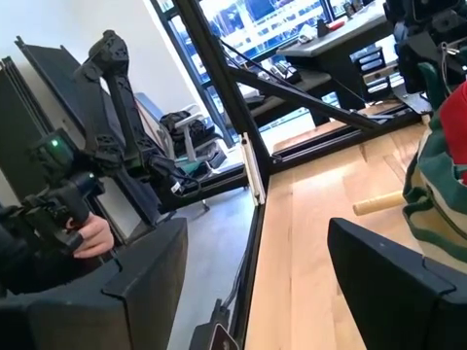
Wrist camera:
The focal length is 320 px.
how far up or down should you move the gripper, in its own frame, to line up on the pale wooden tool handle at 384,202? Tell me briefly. Shift 4.7 in down.
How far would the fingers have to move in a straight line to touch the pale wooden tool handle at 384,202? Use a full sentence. The pale wooden tool handle at 384,202 lies roughly 13.6 in from the fingertips.
